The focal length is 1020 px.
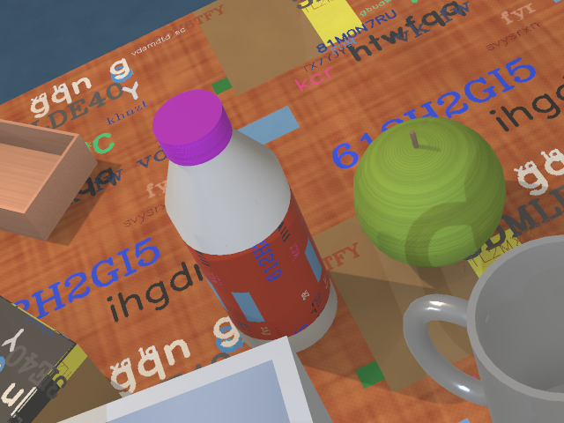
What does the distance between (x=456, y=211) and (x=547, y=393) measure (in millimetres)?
142

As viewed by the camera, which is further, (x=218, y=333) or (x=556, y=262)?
(x=218, y=333)

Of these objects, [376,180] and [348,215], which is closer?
[376,180]

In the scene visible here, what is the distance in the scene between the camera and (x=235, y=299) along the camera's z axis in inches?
18.46

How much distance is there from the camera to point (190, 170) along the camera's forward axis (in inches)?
16.43

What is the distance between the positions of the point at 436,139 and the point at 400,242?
1.99 inches

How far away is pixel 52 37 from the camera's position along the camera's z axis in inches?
80.80

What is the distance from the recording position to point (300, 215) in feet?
1.52

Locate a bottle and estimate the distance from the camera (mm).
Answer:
[242,225], 427 mm

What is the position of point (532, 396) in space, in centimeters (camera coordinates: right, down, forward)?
(8.2, 6.1, 33.5)

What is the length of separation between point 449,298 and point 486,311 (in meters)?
0.01

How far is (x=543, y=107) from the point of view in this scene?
555mm

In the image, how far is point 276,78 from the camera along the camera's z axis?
62.9 cm

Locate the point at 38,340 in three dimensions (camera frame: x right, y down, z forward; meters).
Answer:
(-0.111, 0.059, 0.465)

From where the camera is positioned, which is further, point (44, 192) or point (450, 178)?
point (44, 192)

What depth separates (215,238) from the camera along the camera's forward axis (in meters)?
0.43

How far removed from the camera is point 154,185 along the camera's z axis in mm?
602

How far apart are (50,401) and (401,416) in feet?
0.52
